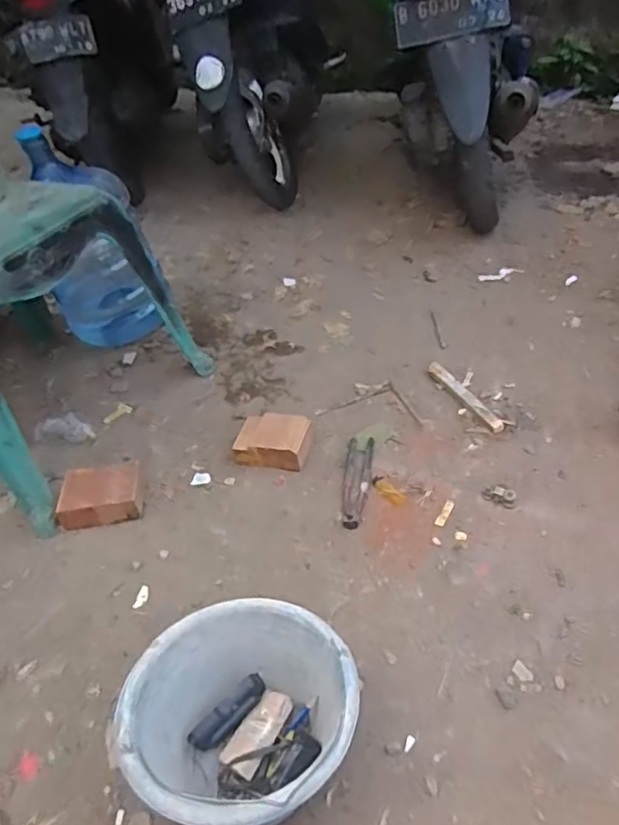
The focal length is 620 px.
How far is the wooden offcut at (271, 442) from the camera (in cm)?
123.0
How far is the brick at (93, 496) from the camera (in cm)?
114.7
